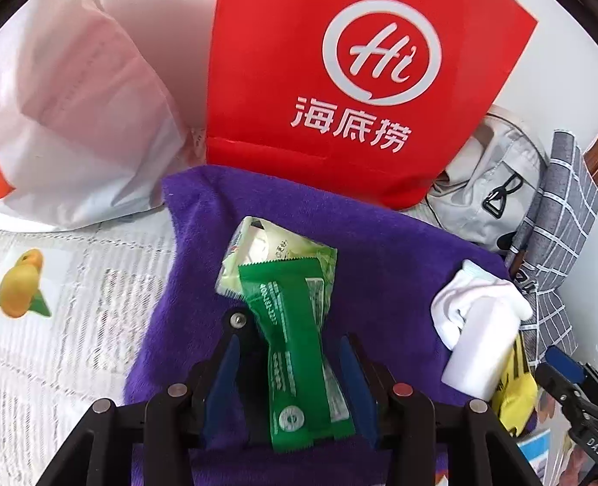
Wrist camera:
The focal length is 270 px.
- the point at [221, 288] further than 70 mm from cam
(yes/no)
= yes
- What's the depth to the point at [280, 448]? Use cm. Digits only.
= 12.5
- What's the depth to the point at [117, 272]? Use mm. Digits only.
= 166
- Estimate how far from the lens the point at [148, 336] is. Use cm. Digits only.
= 12.2
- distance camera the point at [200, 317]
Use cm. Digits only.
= 14.7
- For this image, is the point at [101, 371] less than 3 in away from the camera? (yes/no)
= no
